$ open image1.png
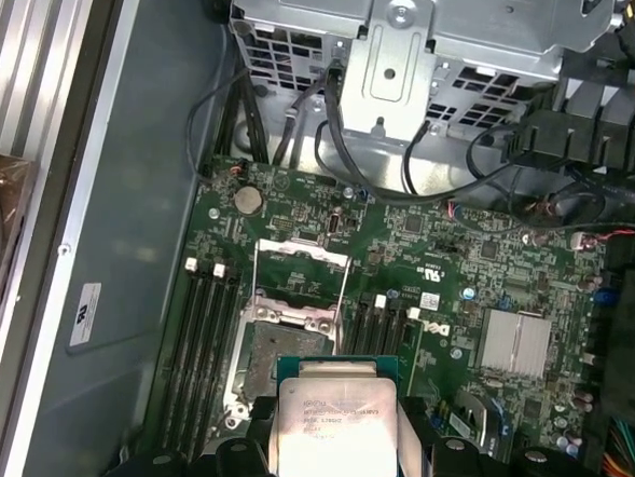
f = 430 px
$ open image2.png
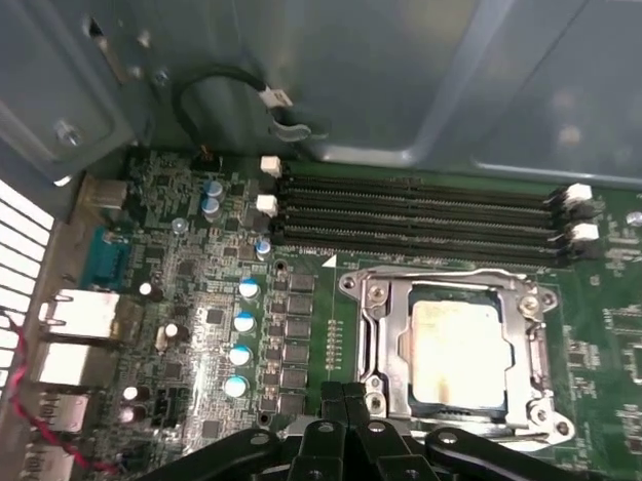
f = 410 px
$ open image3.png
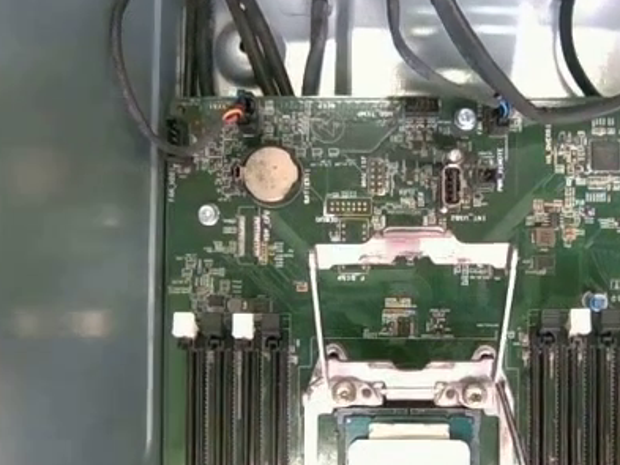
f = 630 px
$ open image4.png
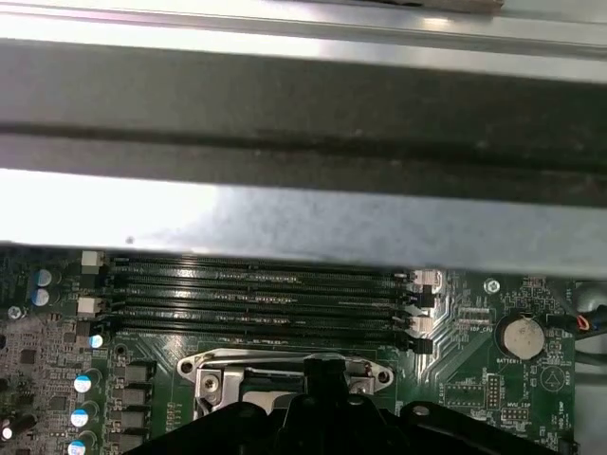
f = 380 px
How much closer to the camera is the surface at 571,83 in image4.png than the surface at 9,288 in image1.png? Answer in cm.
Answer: 30.4 cm
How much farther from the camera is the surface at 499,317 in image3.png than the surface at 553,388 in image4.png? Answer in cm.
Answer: 3.9 cm
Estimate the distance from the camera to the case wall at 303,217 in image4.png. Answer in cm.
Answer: Roughly 3.4 cm
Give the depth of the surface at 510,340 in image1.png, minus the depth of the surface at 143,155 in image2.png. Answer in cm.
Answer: 9.3 cm
